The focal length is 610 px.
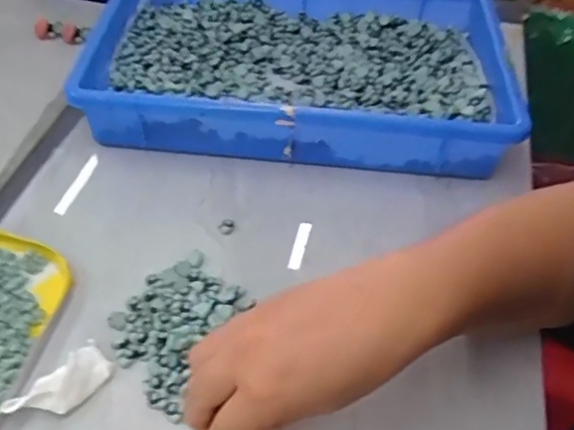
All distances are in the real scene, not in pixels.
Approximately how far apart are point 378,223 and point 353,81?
0.501 feet

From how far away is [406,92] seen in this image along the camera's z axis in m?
0.579

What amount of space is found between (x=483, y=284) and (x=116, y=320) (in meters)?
0.233

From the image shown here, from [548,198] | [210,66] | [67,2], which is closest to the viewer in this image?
[548,198]

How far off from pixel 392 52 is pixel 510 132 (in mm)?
195

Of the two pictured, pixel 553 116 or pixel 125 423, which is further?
pixel 553 116

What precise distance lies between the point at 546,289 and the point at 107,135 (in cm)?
35.9

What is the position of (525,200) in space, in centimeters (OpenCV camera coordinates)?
(14.6, -0.9, 38.3)

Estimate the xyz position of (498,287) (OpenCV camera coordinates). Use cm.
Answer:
(11.5, 4.0, 34.0)

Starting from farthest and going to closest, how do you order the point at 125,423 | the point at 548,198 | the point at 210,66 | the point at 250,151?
the point at 210,66, the point at 250,151, the point at 548,198, the point at 125,423

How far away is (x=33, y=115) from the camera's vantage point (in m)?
0.550

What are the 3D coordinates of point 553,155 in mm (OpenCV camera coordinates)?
(409, -92, 965)

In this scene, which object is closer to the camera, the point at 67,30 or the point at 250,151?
the point at 250,151

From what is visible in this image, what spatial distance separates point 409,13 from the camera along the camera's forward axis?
0.655m

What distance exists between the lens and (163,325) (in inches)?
15.60

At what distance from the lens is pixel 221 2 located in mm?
642

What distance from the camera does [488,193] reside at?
1.718 feet

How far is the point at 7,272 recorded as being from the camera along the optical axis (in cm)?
41.7

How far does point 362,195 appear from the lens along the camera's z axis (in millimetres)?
514

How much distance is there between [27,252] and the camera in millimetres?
435

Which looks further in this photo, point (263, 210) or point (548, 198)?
point (263, 210)

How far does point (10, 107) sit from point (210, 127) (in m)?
0.204

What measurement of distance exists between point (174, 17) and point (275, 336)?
0.431 metres
